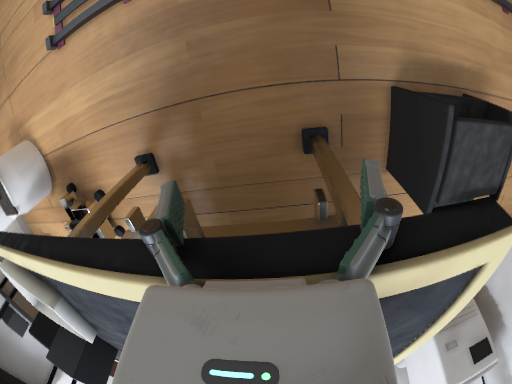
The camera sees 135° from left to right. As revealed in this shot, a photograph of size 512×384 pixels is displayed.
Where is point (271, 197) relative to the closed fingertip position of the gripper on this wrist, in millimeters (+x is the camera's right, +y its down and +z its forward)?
(59, 31, 787)

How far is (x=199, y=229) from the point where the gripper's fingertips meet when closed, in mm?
334

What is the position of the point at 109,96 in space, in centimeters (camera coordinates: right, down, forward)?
(-63.1, -41.1, 72.4)

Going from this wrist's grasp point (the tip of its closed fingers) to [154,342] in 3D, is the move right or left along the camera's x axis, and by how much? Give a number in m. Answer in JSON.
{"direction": "left", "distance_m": 0.037}

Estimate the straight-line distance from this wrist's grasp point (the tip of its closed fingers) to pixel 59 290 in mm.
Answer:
310

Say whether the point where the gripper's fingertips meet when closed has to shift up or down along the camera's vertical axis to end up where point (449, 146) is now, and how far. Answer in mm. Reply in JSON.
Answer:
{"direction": "up", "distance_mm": 121}

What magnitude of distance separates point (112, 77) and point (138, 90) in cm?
15.2

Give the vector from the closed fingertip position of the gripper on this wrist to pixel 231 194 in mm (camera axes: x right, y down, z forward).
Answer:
(-116, 18, 793)

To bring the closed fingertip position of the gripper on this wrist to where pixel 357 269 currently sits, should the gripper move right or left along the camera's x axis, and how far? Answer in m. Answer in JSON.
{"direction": "right", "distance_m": 0.033}

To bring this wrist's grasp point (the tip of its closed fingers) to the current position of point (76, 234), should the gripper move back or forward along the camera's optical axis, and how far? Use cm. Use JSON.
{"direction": "forward", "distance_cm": 29.6}

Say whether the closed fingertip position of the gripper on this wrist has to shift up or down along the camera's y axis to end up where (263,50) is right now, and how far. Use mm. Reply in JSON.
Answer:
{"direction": "up", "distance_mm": 472}

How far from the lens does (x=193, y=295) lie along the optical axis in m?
0.060

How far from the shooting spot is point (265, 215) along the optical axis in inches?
39.40

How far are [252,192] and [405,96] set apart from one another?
717 mm

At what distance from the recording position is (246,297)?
5.8cm

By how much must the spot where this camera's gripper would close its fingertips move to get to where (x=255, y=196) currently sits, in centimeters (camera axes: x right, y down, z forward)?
(-1.1, 2.7, 79.0)

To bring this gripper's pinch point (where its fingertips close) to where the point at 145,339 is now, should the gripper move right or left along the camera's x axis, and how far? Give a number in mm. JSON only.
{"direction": "left", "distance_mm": 41}

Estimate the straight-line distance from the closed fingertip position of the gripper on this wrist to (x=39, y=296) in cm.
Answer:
34.0

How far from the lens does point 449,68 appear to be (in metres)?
0.542

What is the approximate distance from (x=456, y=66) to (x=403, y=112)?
1.432 ft
